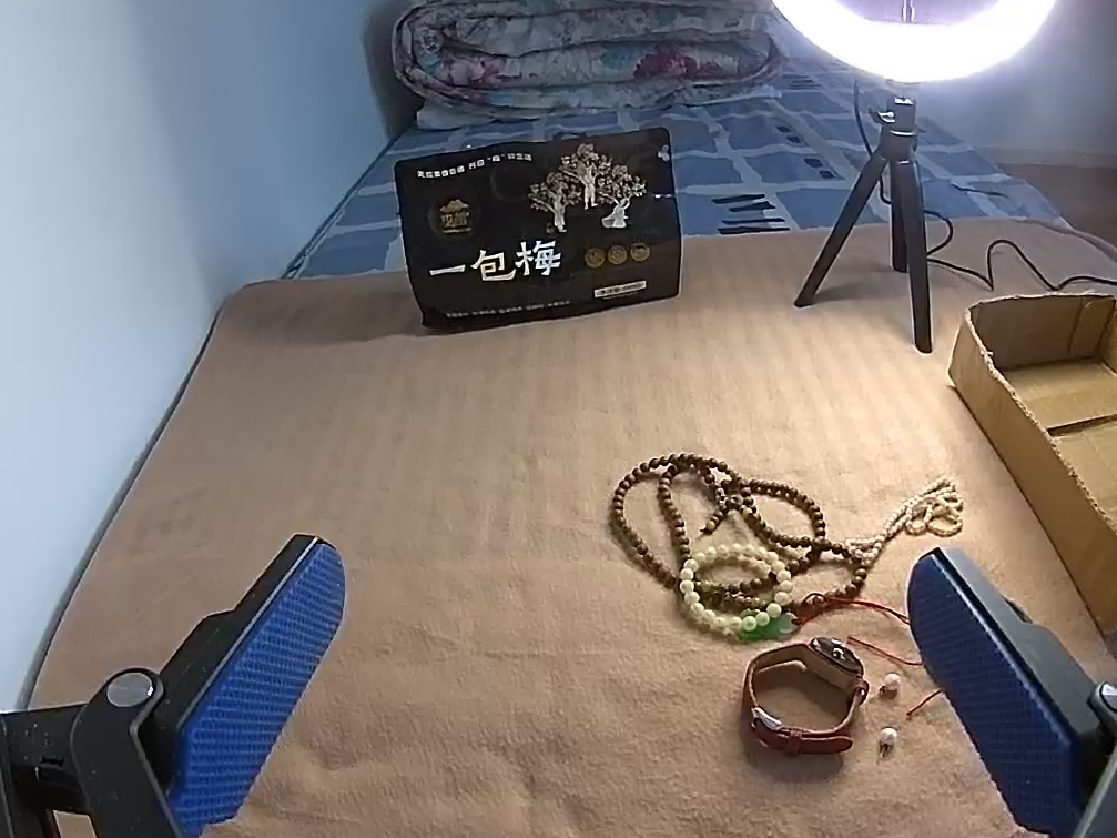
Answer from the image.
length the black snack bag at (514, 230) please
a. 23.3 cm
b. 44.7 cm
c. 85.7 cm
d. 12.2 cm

a.

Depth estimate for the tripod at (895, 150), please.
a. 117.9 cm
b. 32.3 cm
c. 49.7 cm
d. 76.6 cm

c.

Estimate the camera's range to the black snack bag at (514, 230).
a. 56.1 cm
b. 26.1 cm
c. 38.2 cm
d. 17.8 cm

a.

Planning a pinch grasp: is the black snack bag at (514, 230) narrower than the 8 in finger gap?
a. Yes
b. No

a.

